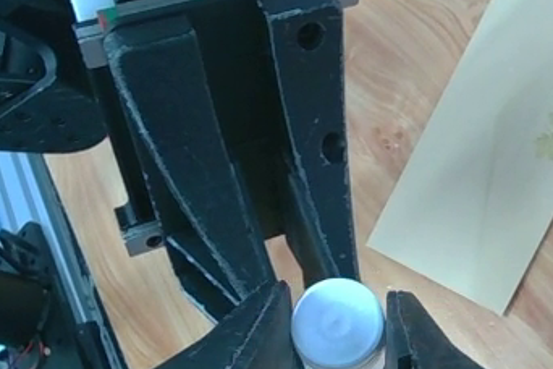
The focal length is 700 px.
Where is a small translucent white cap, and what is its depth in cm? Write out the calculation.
Location: (335, 322)
Opposite edges: (337, 279), (337, 368)
Size in pixels = 368 - 279 = 89 px
True size ≈ 1.8 cm
Distance from the camera = focal length × true size / size in pixels = 700 × 1.8 / 89 = 14.2 cm
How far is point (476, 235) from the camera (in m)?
0.418
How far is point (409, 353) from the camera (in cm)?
10.1
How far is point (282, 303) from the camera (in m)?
0.132
